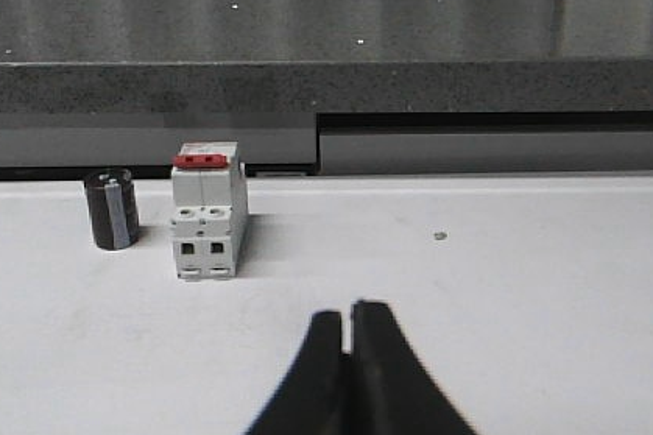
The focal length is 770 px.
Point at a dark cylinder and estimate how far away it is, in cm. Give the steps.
Location: (109, 190)
Edges: (105, 170), (120, 248)
Size in pixels = √((120 − 105)² + (248 − 170)²) = 79 px
Real size ≈ 5.0 cm
Depth = focal length × real size / size in pixels = 770 × 5.0 / 79 = 48.7 cm
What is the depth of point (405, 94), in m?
0.547
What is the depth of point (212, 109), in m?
0.557
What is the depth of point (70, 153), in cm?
58.3
